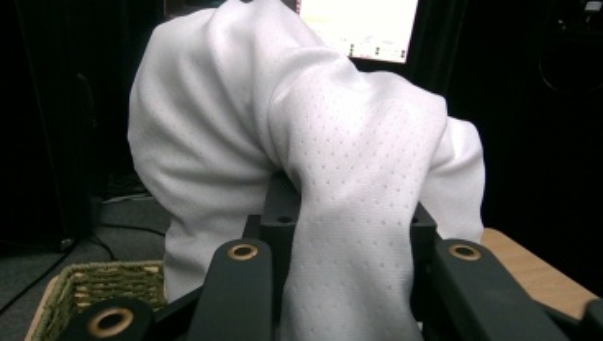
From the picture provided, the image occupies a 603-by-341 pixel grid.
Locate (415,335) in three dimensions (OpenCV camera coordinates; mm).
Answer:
(25, 36, 77)

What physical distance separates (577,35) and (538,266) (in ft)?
3.277

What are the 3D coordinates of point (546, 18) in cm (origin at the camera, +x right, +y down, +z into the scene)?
(87.5, -54.1, 127.8)

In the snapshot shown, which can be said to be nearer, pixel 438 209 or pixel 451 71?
pixel 438 209

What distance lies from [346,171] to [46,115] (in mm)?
1305

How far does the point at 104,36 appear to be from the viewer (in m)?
1.641

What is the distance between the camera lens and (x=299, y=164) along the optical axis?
8.9 cm

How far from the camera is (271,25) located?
11.6cm

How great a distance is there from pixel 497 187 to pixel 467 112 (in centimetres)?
35.8

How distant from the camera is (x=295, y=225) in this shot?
84 millimetres

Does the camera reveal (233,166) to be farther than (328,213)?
Yes

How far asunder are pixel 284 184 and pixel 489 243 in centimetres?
71.5

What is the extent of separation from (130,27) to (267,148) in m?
1.878

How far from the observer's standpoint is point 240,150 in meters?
0.116

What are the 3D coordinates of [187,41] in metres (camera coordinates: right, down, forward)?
(-0.038, -0.043, 0.118)

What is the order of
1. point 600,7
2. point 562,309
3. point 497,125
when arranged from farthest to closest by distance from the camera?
point 497,125, point 600,7, point 562,309

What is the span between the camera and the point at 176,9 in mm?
1504

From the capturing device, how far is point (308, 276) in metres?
0.081

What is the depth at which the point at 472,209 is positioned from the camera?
11.7 centimetres

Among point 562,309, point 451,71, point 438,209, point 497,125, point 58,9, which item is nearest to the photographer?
point 438,209

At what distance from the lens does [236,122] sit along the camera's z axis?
0.114m

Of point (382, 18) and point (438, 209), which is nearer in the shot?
point (438, 209)
